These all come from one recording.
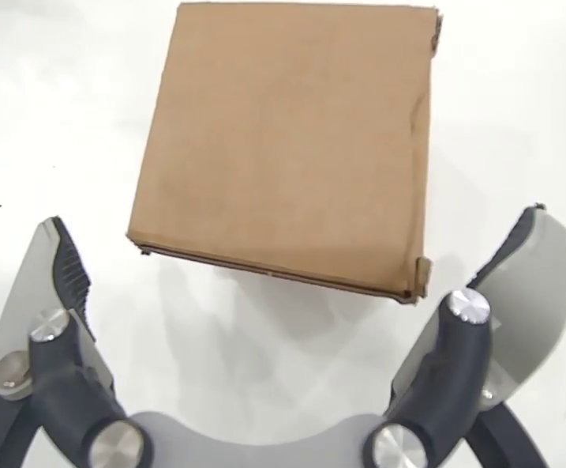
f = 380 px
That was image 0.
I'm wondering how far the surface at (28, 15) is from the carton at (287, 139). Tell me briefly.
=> Approximately 23.0 cm.
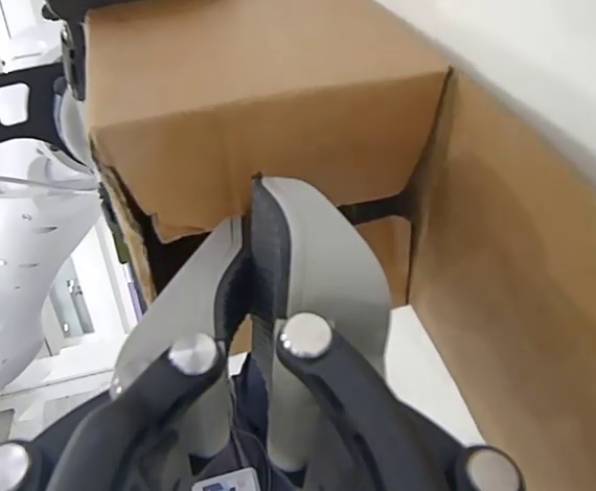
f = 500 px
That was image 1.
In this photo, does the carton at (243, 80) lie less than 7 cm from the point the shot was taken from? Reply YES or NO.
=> NO
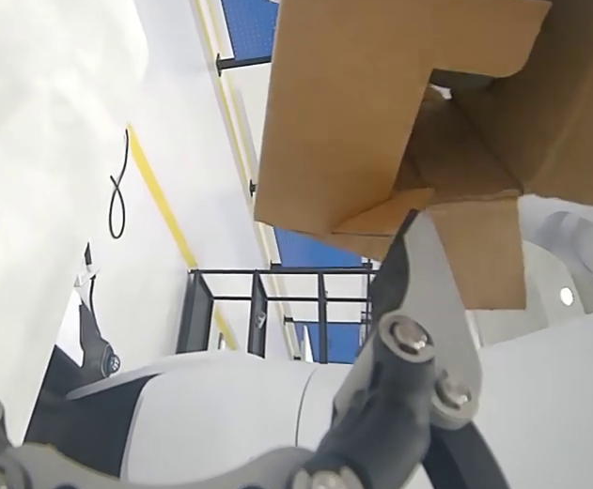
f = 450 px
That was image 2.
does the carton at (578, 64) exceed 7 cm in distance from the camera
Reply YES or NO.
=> YES
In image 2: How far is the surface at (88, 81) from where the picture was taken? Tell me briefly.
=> Maybe 42.6 cm.
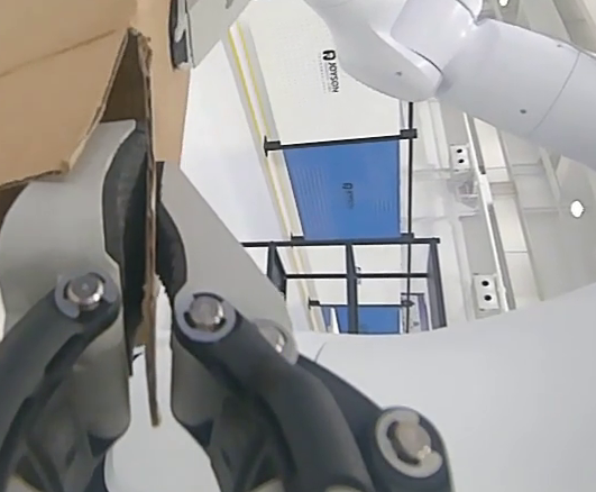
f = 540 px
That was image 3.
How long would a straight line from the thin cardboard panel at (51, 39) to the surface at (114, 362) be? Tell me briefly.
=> Estimated: 7.3 cm.
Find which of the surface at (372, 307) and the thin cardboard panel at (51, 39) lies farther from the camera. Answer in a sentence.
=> The surface at (372, 307) is the more distant one.
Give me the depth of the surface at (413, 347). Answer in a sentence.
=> I'd say 48.7 cm.
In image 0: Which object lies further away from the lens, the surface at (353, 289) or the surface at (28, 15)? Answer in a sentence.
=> The surface at (28, 15) is the farther one.
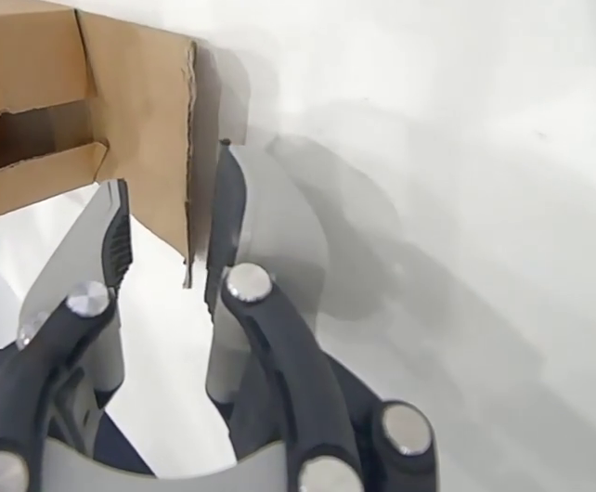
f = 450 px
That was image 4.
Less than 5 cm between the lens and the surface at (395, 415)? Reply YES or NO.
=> NO
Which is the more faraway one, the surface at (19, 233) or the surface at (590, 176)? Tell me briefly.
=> The surface at (19, 233), I'd say.
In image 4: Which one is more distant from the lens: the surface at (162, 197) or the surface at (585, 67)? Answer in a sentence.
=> It's the surface at (162, 197).
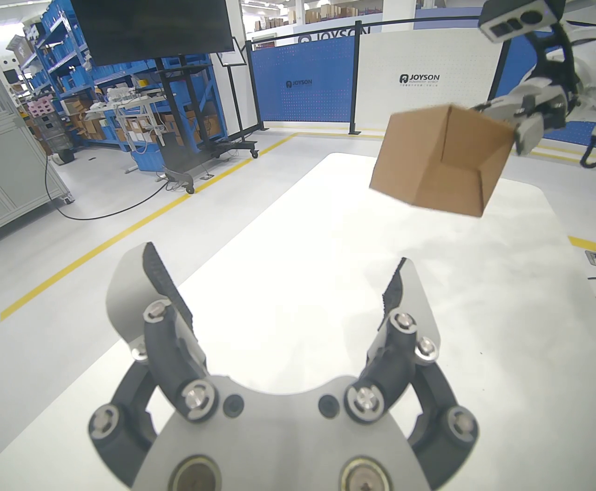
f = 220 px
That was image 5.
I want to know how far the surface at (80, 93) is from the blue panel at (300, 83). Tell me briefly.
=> 381.3 cm or so.
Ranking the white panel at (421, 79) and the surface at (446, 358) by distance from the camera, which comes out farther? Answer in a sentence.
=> The white panel at (421, 79) is farther.
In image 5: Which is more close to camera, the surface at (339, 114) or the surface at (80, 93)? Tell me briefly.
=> the surface at (339, 114)
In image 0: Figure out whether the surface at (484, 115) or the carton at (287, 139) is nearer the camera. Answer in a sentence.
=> That would be the carton at (287, 139).
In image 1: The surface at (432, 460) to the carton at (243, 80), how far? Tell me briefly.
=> Roughly 7.8 cm in a straight line.
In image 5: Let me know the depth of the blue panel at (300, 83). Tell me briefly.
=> 296.5 cm from the camera.
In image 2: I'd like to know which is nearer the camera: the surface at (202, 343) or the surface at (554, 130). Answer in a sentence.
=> It's the surface at (554, 130).
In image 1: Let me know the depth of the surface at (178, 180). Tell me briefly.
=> Roughly 10.5 cm.
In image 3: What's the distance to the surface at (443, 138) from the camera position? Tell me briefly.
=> Looks like 582.4 cm.
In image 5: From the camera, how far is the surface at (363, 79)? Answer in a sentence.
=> It's 258.6 cm away.
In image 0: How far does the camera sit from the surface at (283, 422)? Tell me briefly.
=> 18.1 cm.
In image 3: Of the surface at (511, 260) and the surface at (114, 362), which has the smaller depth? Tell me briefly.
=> Closer: the surface at (114, 362)
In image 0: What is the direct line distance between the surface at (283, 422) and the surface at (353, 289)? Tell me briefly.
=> Estimated: 10.7 cm.
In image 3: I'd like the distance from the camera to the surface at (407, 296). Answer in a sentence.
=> It's 395.0 cm away.
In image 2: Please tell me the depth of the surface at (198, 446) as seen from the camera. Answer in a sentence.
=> It's roughly 46.4 cm from the lens.
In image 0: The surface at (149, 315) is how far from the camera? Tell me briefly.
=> Estimated at 19.4 cm.
